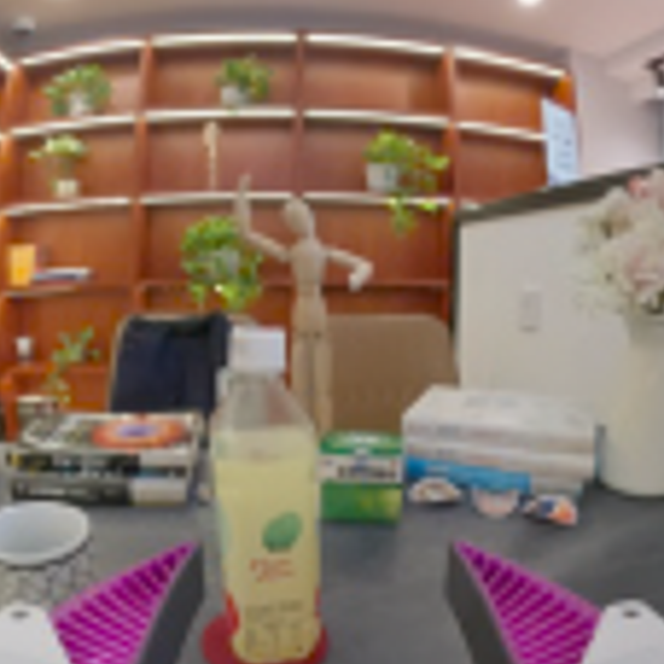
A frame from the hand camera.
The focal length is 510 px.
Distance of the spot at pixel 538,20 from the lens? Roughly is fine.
Around 7 feet.
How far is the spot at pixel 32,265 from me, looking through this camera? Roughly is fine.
Around 8 feet.
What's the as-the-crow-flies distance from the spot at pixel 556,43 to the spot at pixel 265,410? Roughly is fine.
Around 10 feet.
